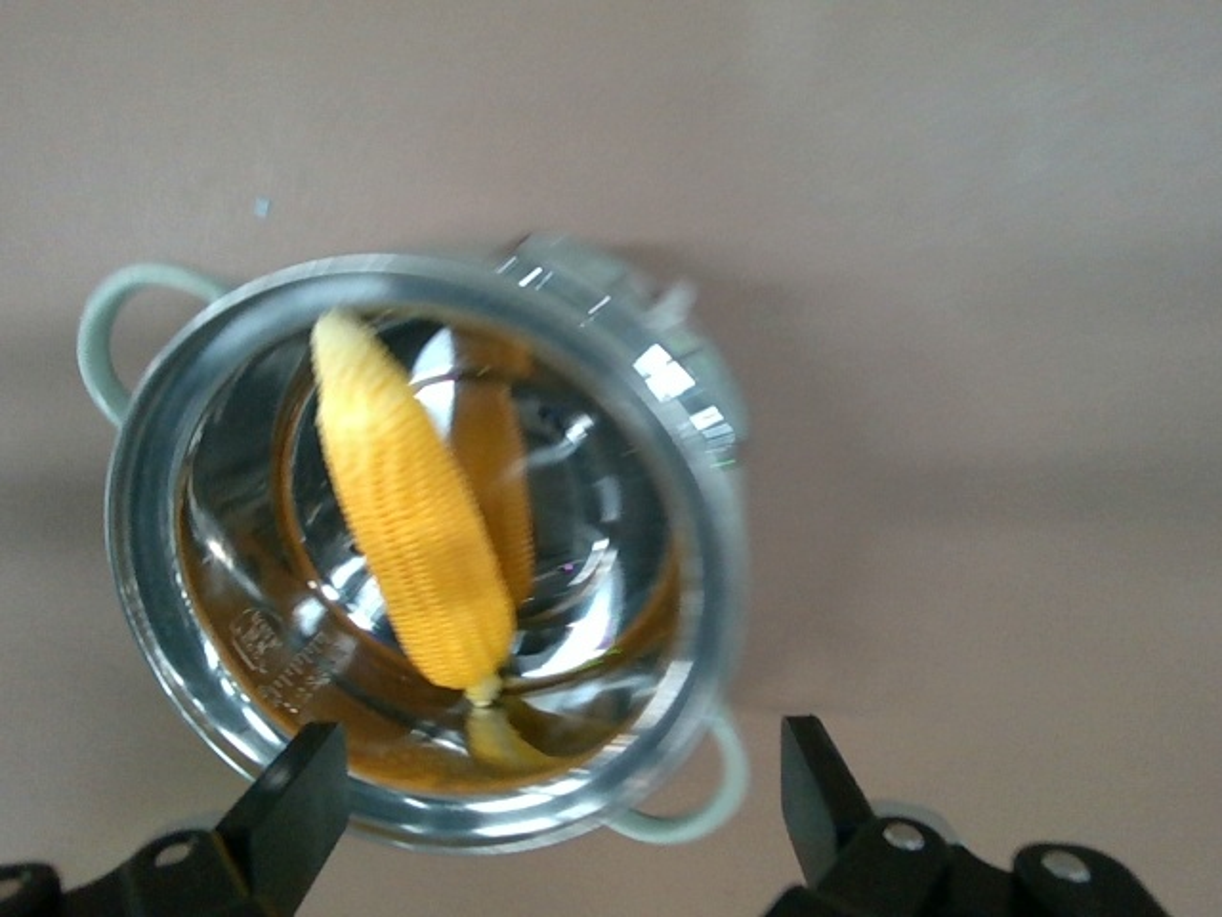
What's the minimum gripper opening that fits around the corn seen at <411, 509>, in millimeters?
approximately 40 mm

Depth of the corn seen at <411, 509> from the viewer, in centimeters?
approximately 24 cm

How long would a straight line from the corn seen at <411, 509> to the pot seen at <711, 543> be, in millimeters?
approximately 97 mm

